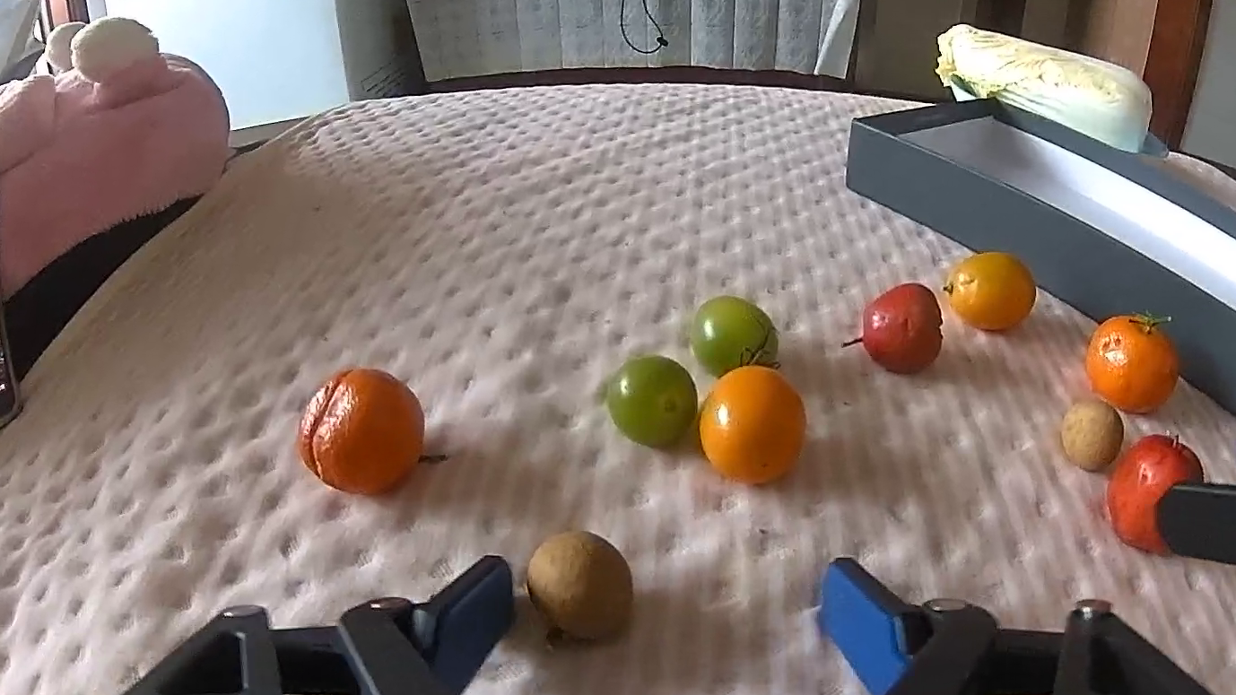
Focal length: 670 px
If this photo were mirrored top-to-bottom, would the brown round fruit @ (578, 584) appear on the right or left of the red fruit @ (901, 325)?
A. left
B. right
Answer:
A.
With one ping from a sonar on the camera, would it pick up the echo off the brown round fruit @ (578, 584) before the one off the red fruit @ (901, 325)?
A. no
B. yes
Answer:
B.
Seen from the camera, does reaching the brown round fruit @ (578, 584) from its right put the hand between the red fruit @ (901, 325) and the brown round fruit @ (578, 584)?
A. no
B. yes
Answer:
B.
